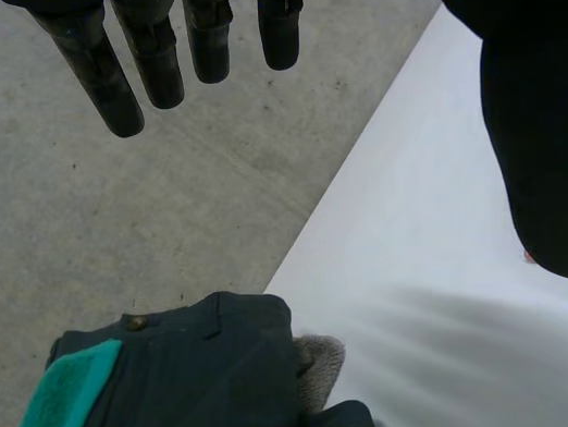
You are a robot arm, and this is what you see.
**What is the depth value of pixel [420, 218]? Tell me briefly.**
Somewhere near 38 centimeters.

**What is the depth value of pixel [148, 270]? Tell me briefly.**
Somewhere near 60 centimeters.

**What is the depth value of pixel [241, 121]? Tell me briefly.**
Somewhere near 65 centimeters.

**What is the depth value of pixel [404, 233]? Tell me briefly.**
Somewhere near 39 centimeters.

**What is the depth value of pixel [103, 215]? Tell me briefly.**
Somewhere near 58 centimeters.

